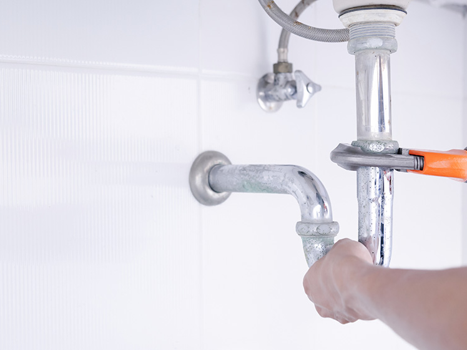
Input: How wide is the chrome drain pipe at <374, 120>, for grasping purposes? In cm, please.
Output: 3.1 cm
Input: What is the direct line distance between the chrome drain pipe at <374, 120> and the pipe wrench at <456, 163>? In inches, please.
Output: 3.6 in
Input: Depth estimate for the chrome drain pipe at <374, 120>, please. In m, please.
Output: 0.837 m
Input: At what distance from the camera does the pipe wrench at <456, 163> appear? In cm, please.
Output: 80.2 cm
